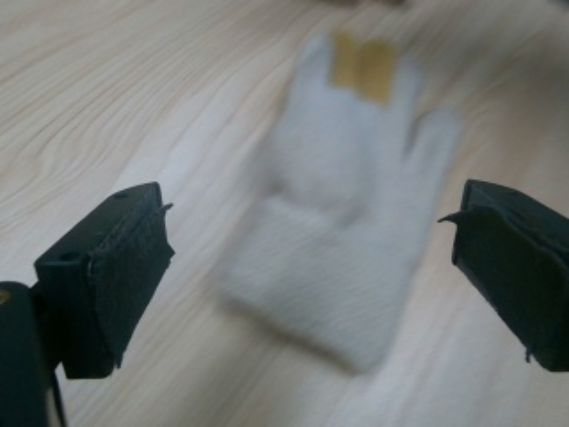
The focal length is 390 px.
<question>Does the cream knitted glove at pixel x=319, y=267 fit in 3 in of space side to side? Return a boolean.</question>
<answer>false</answer>
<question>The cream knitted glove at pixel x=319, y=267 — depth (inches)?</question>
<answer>7.7</answer>
